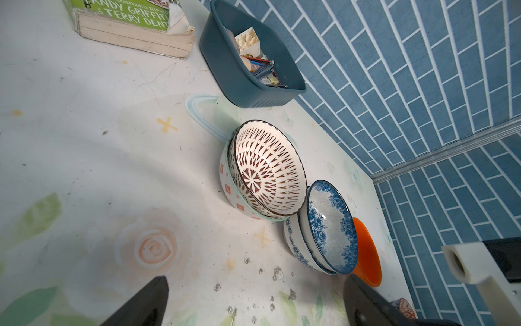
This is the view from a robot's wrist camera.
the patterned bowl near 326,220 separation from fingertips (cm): 25
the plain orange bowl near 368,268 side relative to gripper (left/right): right
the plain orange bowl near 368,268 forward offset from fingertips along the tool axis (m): 0.16
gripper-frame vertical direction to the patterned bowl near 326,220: down
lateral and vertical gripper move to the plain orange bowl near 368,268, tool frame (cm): 20 right; 20 down
